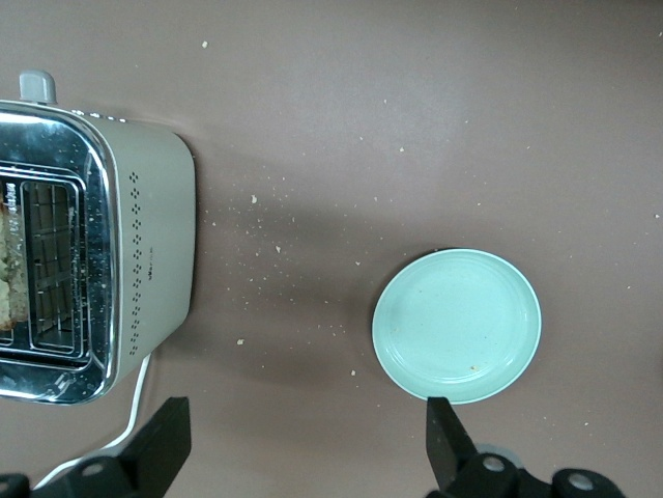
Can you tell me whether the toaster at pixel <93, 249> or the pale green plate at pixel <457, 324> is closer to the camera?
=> The toaster
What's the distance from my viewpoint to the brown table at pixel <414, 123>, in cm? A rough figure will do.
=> Approximately 45 cm
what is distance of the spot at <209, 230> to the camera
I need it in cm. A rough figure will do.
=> Approximately 49 cm
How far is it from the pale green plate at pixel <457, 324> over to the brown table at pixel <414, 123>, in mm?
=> Approximately 245 mm
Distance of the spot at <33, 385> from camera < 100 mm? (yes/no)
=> No
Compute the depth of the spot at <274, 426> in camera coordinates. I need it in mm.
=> Approximately 548 mm
